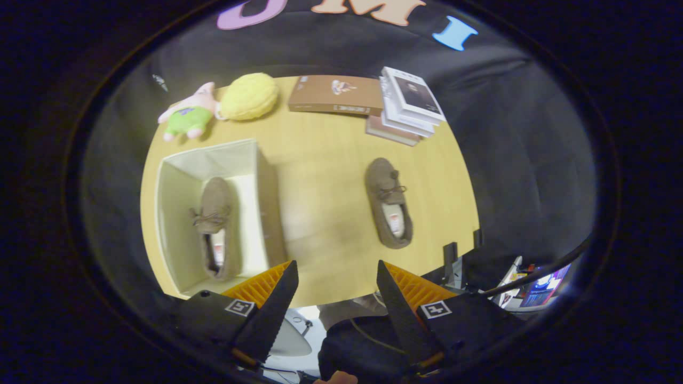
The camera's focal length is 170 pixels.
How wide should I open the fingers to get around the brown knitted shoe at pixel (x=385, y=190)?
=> 76 mm.
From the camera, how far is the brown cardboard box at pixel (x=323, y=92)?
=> 395 mm.
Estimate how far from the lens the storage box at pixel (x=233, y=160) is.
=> 266 mm.
